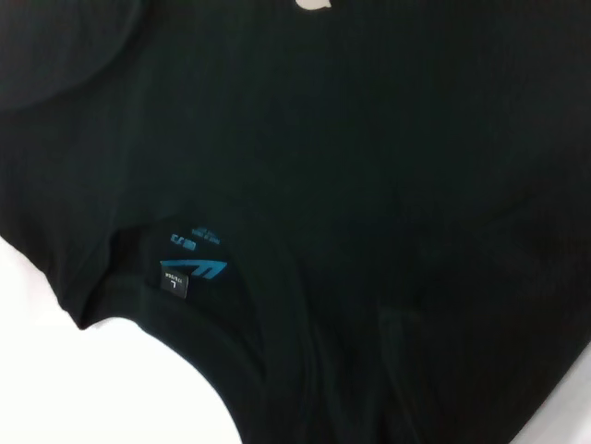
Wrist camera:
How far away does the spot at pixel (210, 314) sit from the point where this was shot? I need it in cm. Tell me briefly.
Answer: The spot at pixel (210, 314) lies at roughly 28.5 cm from the camera.
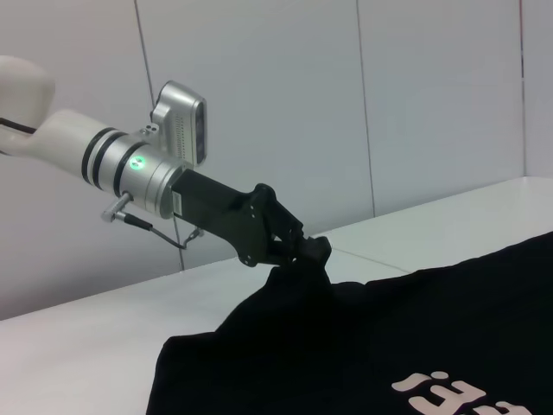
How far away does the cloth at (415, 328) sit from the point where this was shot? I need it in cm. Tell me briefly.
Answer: The cloth at (415, 328) lies at roughly 52.3 cm from the camera.
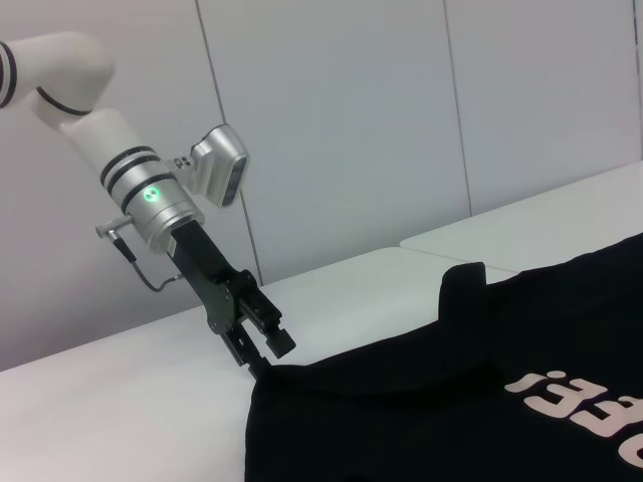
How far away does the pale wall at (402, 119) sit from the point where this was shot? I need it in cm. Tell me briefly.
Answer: The pale wall at (402, 119) lies at roughly 98.1 cm from the camera.
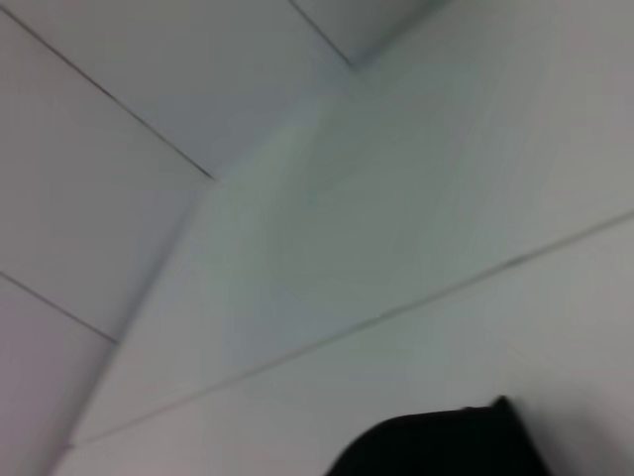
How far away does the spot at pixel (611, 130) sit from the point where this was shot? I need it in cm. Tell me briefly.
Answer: The spot at pixel (611, 130) lies at roughly 39.2 cm from the camera.
